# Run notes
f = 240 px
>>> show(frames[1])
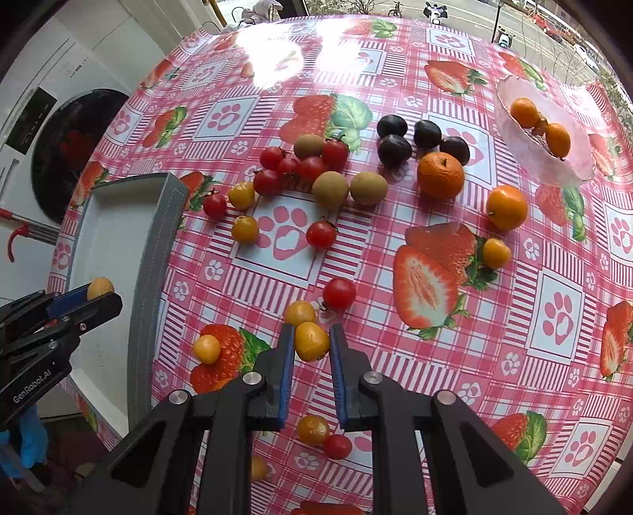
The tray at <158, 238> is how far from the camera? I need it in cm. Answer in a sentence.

It's roughly 19.5 centimeters from the lens.

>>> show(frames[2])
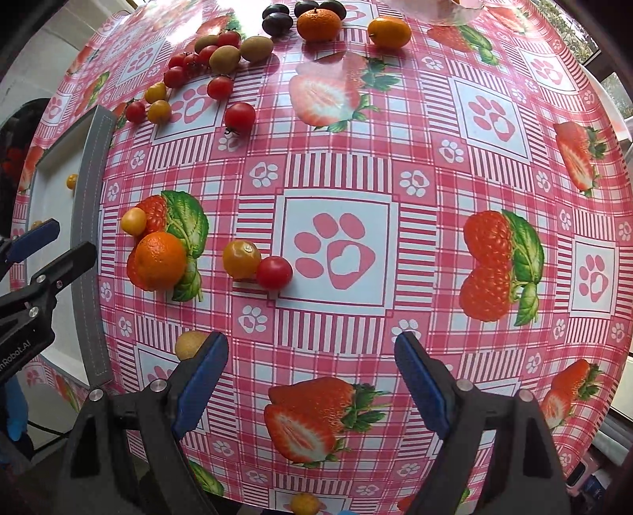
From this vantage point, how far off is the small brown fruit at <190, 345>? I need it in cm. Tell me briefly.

Depth: 13.7 centimeters.

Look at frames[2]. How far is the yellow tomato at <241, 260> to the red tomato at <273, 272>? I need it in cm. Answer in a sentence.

My estimate is 2.0 centimeters.

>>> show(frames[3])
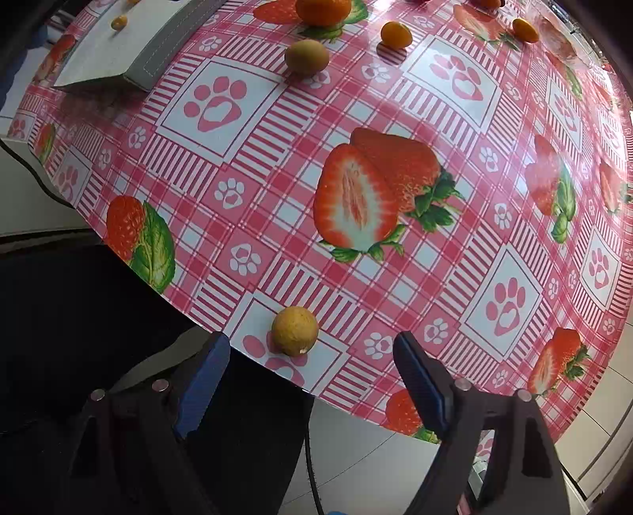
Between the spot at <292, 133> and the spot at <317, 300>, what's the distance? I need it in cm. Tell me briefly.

Approximately 11.6 centimeters.

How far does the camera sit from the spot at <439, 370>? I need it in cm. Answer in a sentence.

It's about 7.6 centimeters away.

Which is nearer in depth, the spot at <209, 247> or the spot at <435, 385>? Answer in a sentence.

I'd say the spot at <435, 385>.

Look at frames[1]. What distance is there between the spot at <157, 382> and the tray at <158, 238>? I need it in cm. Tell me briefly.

Close to 14.7 centimeters.

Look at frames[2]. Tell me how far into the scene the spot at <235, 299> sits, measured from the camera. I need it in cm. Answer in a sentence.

It's about 15.5 centimeters away.

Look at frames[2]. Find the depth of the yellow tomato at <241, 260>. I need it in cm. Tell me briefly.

13.4 centimeters, roughly.

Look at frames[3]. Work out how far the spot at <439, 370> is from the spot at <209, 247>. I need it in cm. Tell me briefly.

Approximately 15.7 centimeters.

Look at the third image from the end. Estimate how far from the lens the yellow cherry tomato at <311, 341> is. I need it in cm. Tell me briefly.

Approximately 11.0 centimeters.

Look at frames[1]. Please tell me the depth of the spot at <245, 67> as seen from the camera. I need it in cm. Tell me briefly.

26.1 centimeters from the camera.

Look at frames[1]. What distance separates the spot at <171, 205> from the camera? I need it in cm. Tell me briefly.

Approximately 20.4 centimeters.

